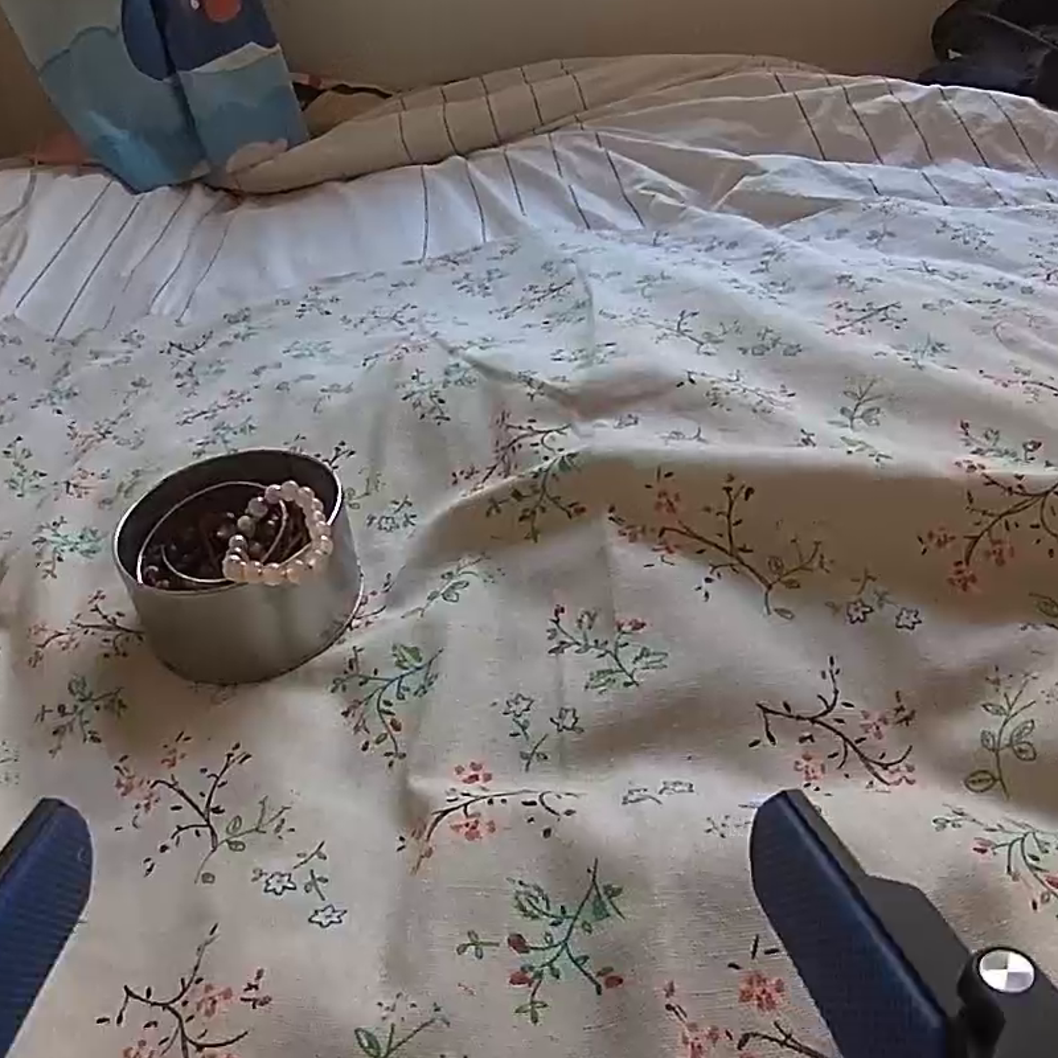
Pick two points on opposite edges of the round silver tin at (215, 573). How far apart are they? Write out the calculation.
Real size ≈ 9.1 cm
Endpoints: (129, 593), (354, 543)
Size in pixels = √((354 − 129)² + (593 − 543)²) = 230 px
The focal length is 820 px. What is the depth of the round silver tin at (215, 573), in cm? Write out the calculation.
Distance = focal length × real size ÷ size in pixels = 820 × 9.1 ÷ 230 = 32.4 cm
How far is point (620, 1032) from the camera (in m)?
0.159
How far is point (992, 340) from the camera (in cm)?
32.9
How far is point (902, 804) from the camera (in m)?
0.192
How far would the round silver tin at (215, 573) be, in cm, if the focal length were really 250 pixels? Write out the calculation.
Distance = focal length × real size ÷ size in pixels = 250 × 9.1 ÷ 230 = 9.9 cm
